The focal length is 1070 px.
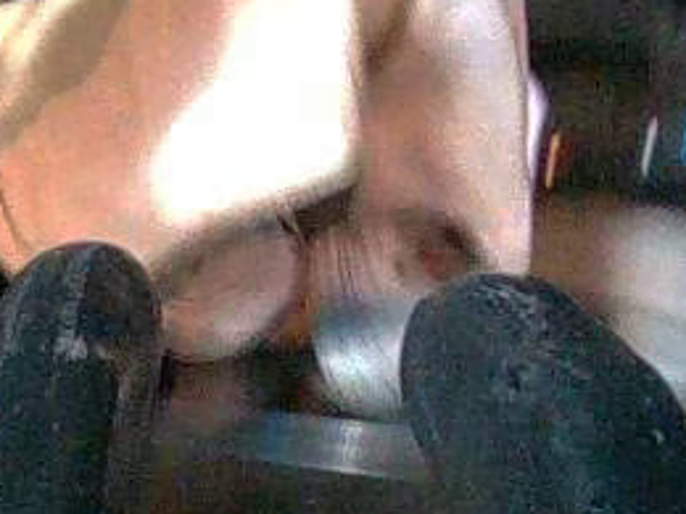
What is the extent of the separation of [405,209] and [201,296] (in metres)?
0.084

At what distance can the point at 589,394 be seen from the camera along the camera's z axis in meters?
0.080

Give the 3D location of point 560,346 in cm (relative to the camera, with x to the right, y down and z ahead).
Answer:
(1.7, 0.7, 8.6)

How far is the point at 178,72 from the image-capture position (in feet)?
1.072

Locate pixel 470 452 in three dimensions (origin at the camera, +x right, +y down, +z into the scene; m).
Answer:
(0.010, 0.015, 0.086)

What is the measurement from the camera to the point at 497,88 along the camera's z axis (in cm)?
38.1

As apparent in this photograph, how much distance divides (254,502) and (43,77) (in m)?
0.152

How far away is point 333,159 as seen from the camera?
1.005 ft

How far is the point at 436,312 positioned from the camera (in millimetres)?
100

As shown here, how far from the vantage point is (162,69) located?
0.328 meters

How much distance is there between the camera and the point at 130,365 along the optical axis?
0.086 m

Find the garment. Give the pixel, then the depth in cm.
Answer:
(215, 93), 32.4 cm

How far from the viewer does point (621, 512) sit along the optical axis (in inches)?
2.75
